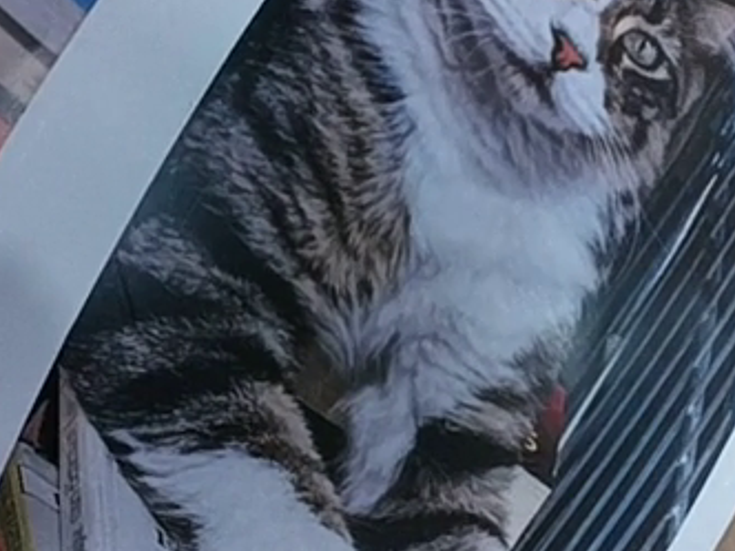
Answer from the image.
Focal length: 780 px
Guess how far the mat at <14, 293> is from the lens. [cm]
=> 12.1 cm
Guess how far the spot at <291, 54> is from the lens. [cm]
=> 14.1 cm
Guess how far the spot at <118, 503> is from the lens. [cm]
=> 12.8 cm
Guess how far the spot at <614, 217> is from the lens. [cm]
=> 17.4 cm
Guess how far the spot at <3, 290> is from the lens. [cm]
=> 12.0 cm
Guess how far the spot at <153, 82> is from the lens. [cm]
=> 13.0 cm
